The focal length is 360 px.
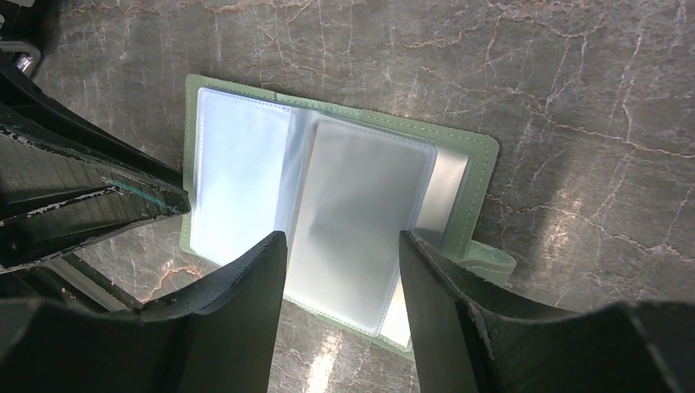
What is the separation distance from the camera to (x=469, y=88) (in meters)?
0.138

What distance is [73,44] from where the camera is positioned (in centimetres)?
24.1

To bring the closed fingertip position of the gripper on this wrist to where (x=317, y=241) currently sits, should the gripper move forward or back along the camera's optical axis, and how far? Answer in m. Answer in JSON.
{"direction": "forward", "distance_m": 0.025}

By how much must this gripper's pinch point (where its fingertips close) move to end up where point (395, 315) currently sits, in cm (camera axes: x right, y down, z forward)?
(2.4, 3.8, 1.5)

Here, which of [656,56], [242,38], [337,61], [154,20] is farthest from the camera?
[154,20]

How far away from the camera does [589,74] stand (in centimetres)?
12.1

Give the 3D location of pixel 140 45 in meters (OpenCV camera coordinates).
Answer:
(-0.125, -0.093, 0.213)

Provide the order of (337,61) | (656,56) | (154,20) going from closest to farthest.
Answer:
(656,56) < (337,61) < (154,20)

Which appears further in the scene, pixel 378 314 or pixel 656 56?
pixel 378 314

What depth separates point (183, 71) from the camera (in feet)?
0.658

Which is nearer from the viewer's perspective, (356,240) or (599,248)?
(599,248)

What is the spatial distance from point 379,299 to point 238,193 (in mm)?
93

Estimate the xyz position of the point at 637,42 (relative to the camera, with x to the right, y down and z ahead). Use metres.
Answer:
(0.095, -0.051, 0.114)

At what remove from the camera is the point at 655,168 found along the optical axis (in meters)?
0.117

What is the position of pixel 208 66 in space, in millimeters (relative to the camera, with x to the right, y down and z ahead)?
(-75, -72, 192)

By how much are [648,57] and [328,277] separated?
15.0cm

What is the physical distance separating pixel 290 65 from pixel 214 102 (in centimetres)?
5.0

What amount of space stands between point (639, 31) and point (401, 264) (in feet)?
0.372

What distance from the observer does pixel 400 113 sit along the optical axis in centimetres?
15.1

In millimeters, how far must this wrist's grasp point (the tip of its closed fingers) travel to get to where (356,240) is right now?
18

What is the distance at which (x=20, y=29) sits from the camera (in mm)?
239

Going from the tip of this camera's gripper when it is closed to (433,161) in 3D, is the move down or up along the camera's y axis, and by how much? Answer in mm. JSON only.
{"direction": "up", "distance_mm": 32}

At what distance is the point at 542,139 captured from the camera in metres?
0.130

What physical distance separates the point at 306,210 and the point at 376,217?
36 millimetres

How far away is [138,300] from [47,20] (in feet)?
0.683

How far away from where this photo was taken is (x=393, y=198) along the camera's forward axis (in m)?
0.156

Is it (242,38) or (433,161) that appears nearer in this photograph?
(433,161)
